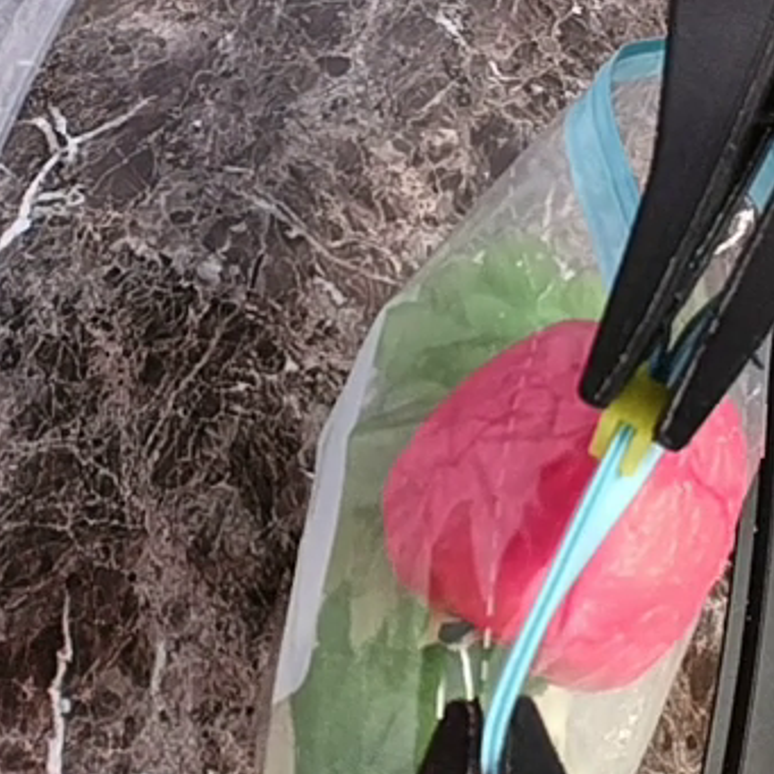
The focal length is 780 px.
The distance from the fingertips to the pinkish-red round toy vegetable near 484,489 is 4 centimetres.
